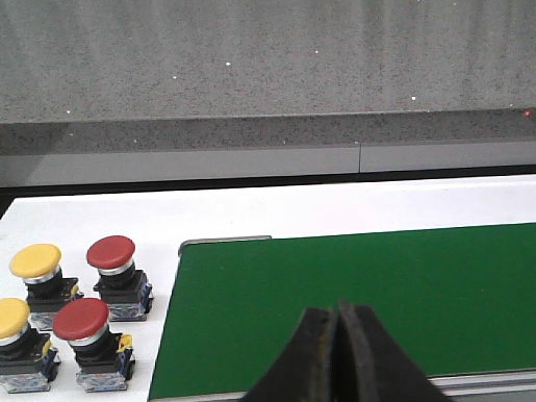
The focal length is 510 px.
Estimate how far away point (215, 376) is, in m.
0.337
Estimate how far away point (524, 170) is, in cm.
64.9
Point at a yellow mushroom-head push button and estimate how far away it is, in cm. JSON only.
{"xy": [35, 264], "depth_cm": 41.2}
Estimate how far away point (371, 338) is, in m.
0.098
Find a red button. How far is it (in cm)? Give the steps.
Position in the image: (111, 251)
Opposite edges: (87, 252), (133, 252)
Size in the image = 133 - 87 = 46 px
True size ≈ 3.6 cm
Depth = focal length * true size / size in the image = 510 * 3.6 / 46 = 39.9 cm
